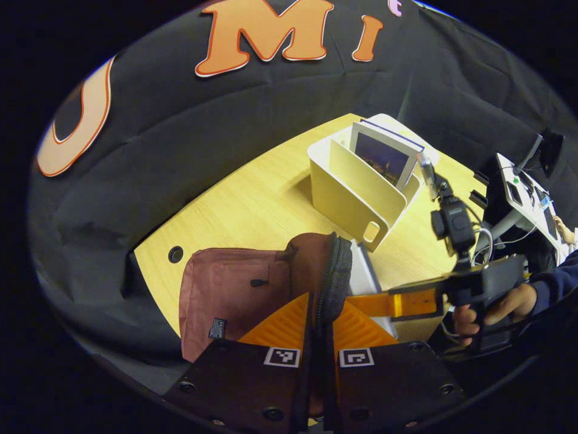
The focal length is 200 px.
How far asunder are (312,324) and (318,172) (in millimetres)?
326

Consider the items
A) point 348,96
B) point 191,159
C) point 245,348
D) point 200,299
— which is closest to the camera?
point 245,348

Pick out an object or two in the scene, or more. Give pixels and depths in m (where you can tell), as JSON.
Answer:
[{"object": "cream bookshelf", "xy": [351, 187]}, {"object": "counter", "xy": [267, 199], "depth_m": 0.528}, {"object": "schoolbag", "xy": [230, 295], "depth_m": 0.316}]

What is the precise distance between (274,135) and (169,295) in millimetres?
619

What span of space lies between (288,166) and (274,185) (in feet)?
0.335

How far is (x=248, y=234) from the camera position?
467 millimetres

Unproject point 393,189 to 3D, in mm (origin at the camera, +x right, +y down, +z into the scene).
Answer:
(215, -67, 354)

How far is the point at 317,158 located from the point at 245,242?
0.278 meters

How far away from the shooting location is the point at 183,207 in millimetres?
528

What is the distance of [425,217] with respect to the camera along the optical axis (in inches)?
18.34

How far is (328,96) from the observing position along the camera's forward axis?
55.6 centimetres

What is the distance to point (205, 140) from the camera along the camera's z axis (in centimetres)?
40.5

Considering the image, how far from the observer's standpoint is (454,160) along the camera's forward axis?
0.590 m

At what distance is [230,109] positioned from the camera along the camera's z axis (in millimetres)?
377

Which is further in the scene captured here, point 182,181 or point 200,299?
point 182,181

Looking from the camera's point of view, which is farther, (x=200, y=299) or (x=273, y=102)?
(x=273, y=102)

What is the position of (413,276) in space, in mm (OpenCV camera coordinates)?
(297, 164, 373)

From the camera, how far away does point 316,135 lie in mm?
713
